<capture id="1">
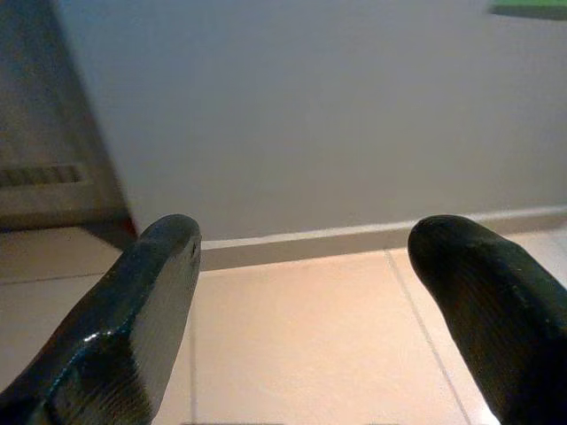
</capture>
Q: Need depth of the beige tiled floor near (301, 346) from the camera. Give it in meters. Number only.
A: 0.81
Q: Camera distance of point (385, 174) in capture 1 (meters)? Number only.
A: 0.80
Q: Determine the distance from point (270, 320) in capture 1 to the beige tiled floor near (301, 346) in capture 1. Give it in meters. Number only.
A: 0.09
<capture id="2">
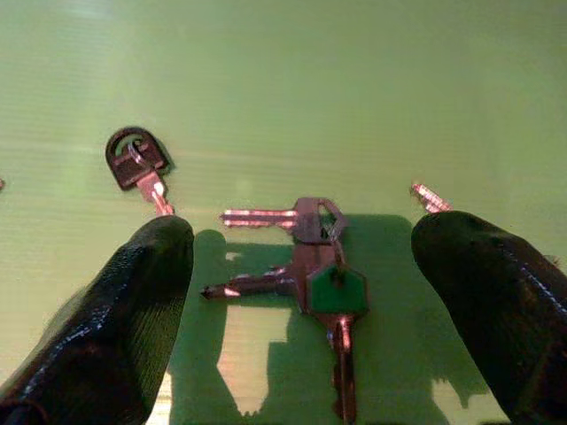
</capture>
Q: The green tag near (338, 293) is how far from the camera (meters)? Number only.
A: 0.12
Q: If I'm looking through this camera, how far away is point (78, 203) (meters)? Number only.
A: 0.13
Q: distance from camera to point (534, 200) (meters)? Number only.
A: 0.15
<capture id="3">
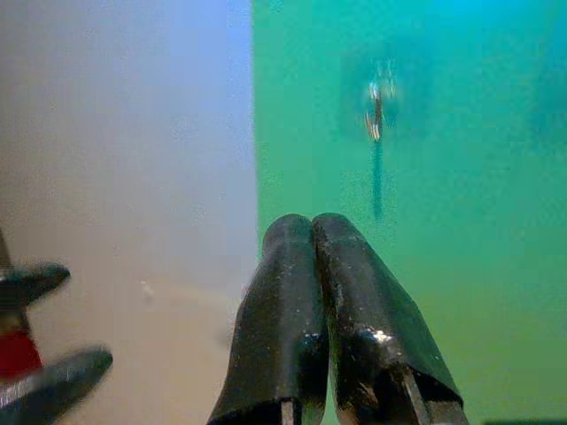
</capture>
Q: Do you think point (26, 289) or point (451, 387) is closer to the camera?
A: point (451, 387)
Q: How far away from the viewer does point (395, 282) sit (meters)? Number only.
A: 0.07
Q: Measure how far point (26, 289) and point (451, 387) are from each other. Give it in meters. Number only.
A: 0.23
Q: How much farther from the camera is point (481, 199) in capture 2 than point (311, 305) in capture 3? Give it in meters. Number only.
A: 0.09
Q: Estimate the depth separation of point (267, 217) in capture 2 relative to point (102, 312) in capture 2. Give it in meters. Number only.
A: 0.07
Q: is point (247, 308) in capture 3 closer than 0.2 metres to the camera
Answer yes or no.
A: Yes.
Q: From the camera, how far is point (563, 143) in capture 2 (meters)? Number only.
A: 0.16
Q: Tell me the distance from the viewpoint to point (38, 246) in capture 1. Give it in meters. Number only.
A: 0.93
